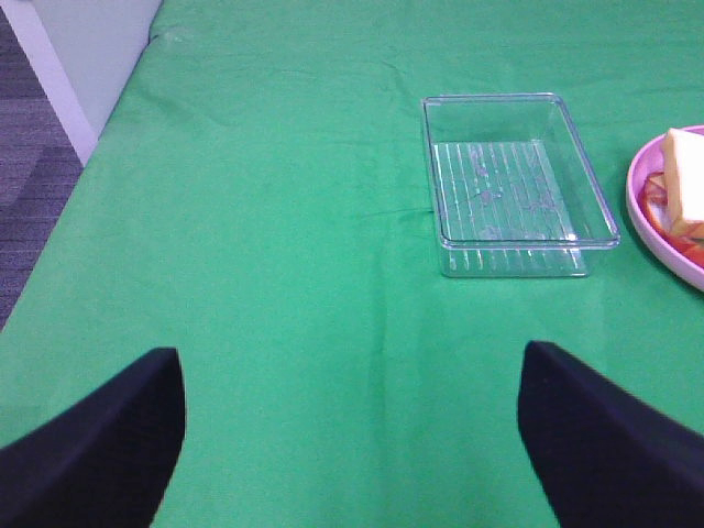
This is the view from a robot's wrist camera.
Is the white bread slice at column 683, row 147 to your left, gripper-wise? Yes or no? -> No
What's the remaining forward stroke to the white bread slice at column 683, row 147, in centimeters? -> 34.8 cm
